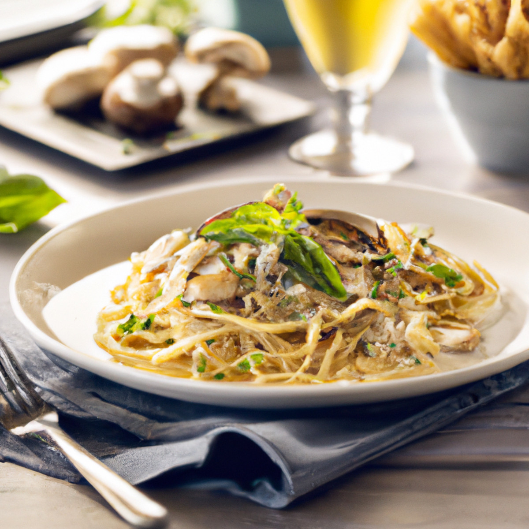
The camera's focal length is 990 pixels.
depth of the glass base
approx. 64.5 cm
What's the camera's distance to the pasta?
approx. 40.6 cm
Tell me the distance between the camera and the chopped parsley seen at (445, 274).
approx. 43.3 cm
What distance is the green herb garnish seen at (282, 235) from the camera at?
approx. 40.8 cm
